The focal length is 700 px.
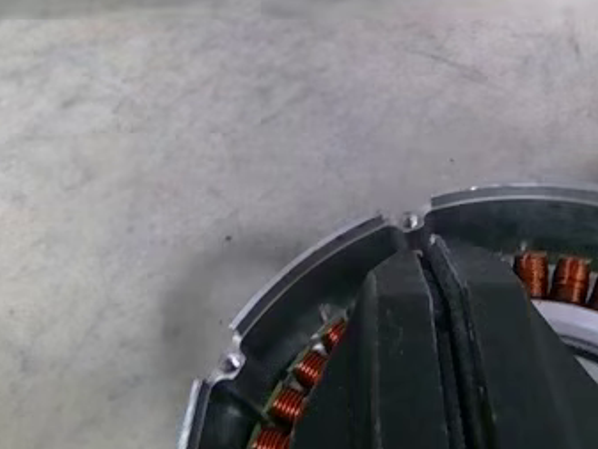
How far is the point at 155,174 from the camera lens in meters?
0.163

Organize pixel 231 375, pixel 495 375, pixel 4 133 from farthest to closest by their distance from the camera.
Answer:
pixel 4 133
pixel 231 375
pixel 495 375

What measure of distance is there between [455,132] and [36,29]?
127mm

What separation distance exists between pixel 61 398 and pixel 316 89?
0.285ft

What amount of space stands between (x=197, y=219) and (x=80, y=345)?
34 millimetres

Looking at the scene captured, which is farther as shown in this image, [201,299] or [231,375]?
[201,299]

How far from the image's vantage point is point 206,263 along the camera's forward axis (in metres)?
0.146

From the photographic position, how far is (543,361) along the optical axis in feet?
0.222

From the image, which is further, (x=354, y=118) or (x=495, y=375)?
(x=354, y=118)

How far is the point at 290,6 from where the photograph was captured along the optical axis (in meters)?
0.187

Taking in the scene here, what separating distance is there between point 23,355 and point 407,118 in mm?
93

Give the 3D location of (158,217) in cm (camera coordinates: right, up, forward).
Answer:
(-3.0, 0.1, 15.6)

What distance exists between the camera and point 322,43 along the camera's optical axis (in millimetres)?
176

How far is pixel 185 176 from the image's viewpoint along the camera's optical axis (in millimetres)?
161

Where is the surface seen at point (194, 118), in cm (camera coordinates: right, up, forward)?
(-2.5, 2.5, 17.1)

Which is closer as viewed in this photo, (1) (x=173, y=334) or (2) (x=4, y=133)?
(1) (x=173, y=334)

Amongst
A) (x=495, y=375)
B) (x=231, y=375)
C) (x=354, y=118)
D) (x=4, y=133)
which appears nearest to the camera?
(x=495, y=375)

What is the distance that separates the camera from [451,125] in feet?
0.499

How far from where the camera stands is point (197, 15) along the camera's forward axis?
194mm

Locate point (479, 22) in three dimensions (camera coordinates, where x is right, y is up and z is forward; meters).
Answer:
(0.044, 0.050, 0.168)

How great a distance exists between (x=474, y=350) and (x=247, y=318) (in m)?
0.043

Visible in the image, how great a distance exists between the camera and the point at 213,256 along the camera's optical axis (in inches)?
5.76

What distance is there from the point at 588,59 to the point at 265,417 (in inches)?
4.31
